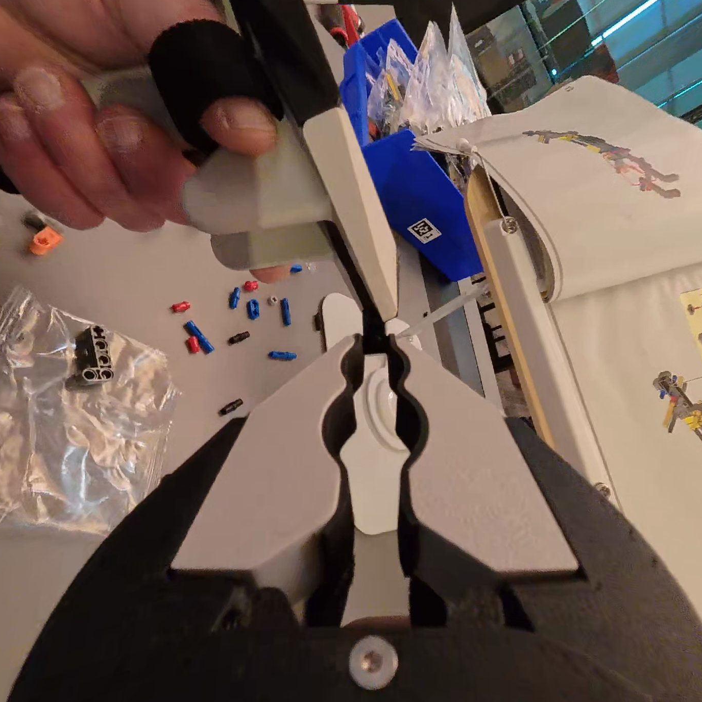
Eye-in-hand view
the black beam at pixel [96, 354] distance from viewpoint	22.4 cm.
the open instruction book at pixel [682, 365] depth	28.3 cm.
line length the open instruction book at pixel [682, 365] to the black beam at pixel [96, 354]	37.8 cm.
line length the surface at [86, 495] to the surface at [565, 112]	45.6 cm.
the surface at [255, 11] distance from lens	12.9 cm.
